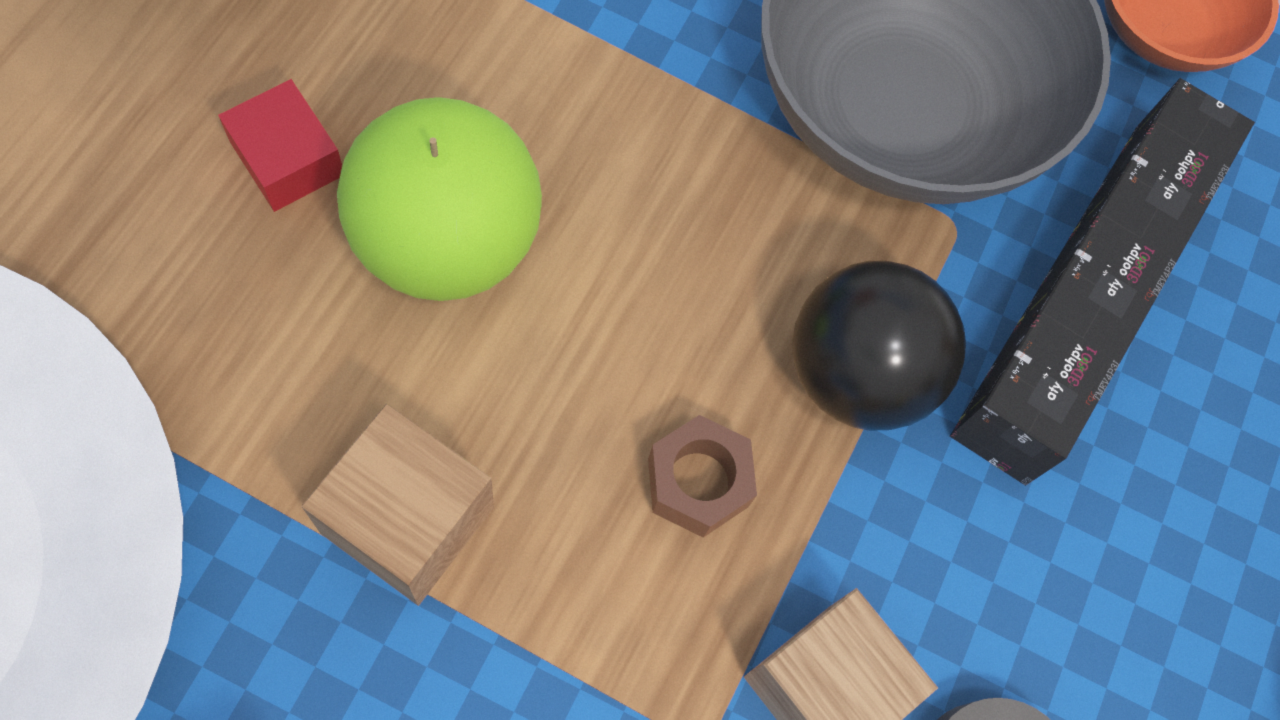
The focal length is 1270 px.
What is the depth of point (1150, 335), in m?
0.549
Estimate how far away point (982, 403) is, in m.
0.492
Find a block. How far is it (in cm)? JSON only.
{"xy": [842, 669], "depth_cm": 44.5}
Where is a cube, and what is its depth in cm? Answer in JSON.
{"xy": [401, 503], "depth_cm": 44.6}
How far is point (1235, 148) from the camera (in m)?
0.534
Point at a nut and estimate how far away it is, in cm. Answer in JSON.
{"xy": [715, 447], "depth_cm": 49.9}
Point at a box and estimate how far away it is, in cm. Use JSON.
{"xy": [1102, 285], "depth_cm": 50.7}
